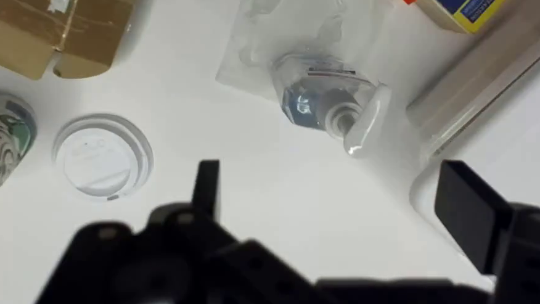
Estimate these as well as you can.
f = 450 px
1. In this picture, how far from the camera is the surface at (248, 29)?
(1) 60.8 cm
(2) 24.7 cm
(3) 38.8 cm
3
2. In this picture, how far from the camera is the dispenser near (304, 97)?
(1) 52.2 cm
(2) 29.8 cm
2
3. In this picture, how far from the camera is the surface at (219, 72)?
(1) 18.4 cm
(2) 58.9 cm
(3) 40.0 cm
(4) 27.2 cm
3
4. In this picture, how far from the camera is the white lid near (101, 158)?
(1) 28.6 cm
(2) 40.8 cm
2
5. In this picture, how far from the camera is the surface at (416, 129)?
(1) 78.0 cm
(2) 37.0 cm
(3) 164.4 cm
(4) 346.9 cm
2
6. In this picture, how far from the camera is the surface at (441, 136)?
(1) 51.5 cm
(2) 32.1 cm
2
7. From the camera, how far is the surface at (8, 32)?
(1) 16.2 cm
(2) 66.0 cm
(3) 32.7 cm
3
